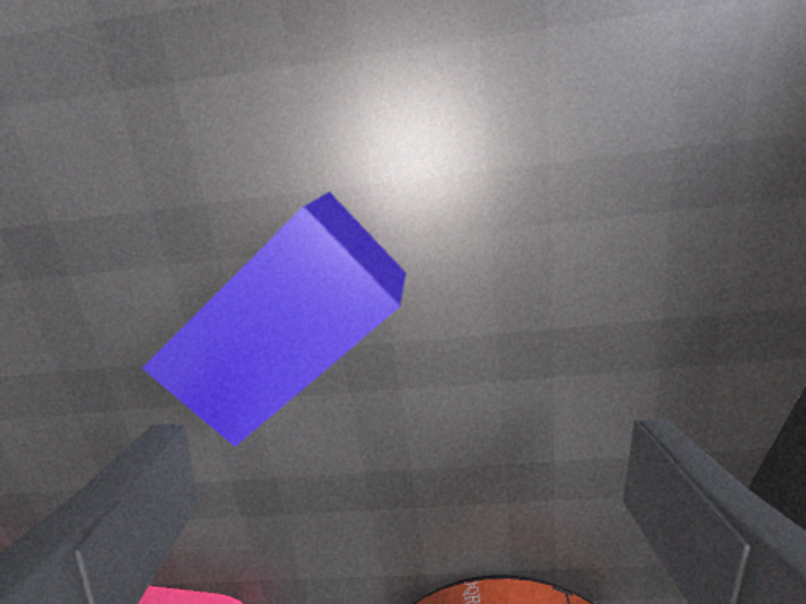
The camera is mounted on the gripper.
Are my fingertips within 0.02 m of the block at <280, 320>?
no
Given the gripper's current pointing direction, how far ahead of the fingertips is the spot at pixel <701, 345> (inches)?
0.9 in
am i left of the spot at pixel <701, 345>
yes
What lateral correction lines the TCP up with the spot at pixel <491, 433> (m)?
0.025 m right
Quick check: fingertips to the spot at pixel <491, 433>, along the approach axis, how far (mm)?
28 mm
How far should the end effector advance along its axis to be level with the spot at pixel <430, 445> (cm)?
2.9 cm
